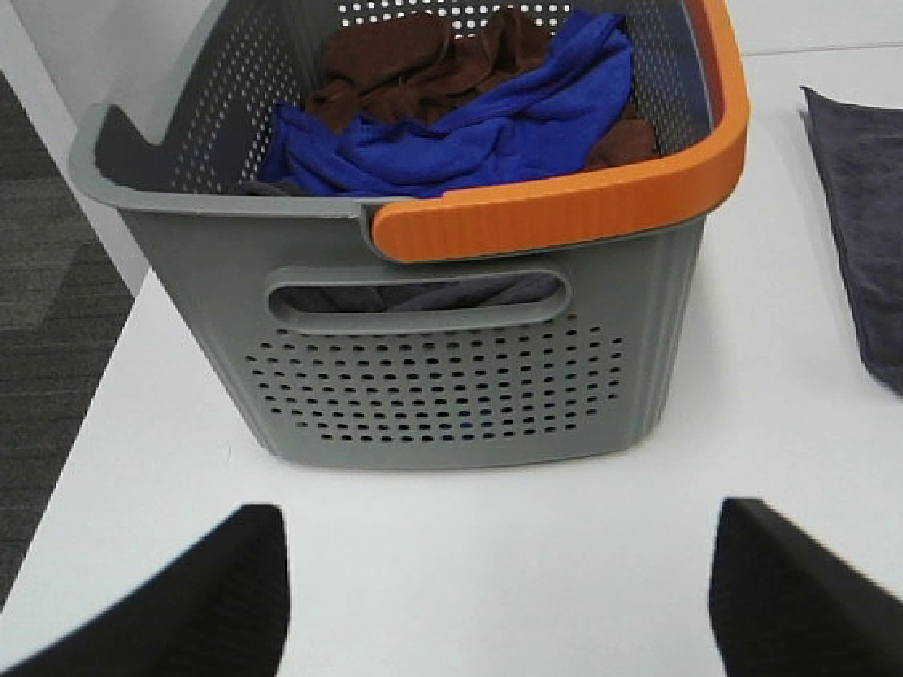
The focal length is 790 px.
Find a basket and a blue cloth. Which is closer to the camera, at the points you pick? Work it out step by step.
Basket: pixel (555, 377), depth ~ 36.2 cm
Blue cloth: pixel (534, 127), depth ~ 55.6 cm
Comparison: 36.2 < 55.6
Closer to the camera: basket
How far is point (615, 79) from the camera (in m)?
0.53
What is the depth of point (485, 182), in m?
0.53
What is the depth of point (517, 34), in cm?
59.1
